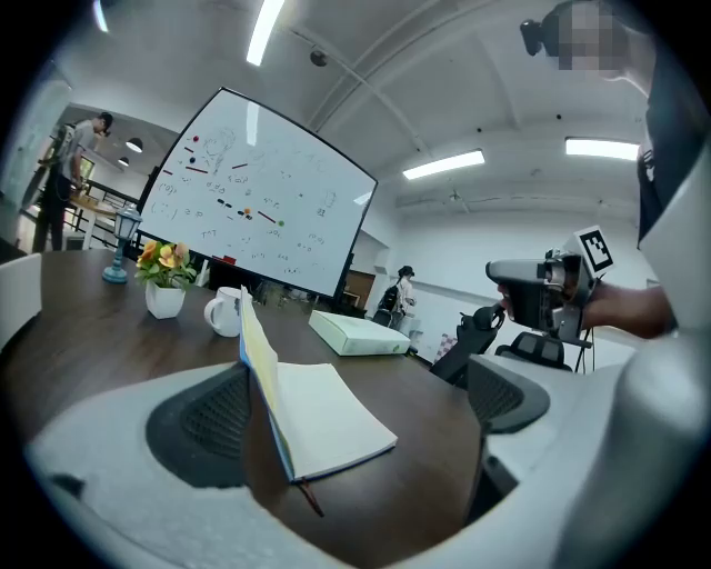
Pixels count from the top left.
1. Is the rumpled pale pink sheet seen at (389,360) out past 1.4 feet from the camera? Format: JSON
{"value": null}
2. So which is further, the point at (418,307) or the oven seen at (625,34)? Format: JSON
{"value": null}
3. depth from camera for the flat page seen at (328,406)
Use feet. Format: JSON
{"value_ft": 0.7}
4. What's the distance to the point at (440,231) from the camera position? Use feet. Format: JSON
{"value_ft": 10.7}
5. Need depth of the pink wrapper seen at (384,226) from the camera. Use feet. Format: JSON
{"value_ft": null}
